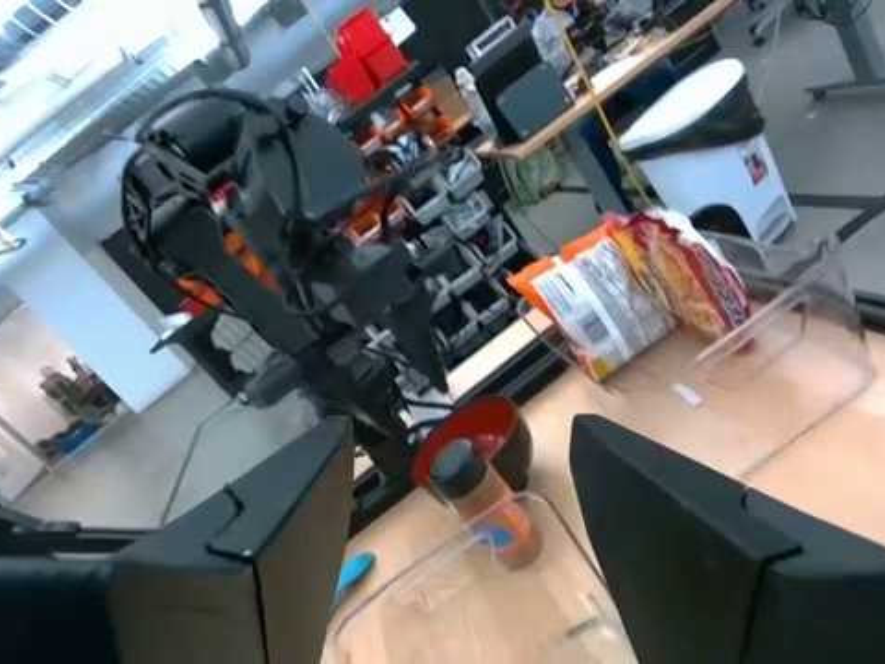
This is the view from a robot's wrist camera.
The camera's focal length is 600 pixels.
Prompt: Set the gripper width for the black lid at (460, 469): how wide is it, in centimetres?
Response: 3.7 centimetres

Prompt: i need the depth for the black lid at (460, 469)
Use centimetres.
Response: 44.0 centimetres

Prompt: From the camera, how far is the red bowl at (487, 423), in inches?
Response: 22.4 inches

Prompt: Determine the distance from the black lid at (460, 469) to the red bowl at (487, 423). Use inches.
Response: 5.4 inches

